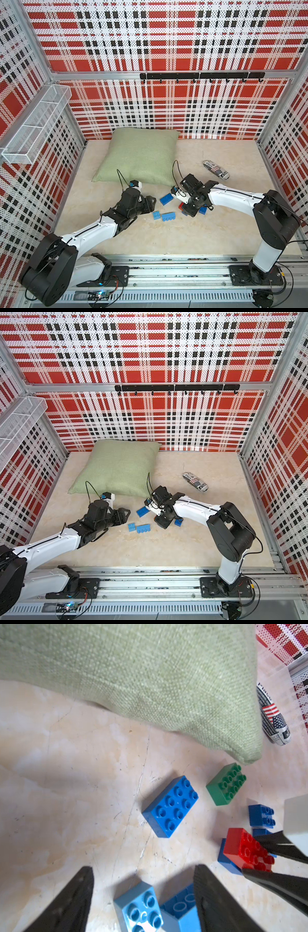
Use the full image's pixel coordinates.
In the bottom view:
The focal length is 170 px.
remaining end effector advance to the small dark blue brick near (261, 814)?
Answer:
15.3 centimetres along the approach axis.
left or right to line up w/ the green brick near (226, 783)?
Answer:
My answer: right.
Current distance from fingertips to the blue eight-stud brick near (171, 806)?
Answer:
About 9.2 centimetres from the blue eight-stud brick near (171, 806).
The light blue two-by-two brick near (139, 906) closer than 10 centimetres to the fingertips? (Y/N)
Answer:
Y.
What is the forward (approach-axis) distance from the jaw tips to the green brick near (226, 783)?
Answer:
14.3 centimetres more.
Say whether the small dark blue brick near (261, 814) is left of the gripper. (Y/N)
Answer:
N.
